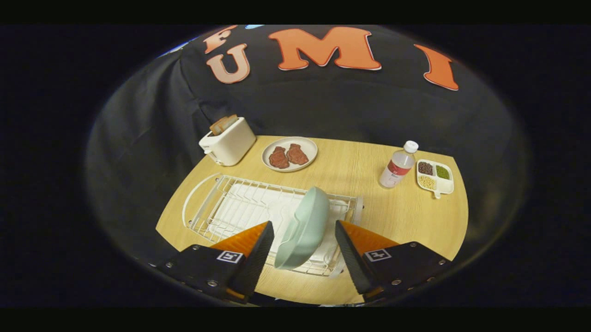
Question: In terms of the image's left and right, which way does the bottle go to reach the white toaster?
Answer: Left

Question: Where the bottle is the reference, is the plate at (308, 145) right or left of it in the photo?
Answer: Left

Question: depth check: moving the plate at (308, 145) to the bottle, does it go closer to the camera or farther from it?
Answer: Closer

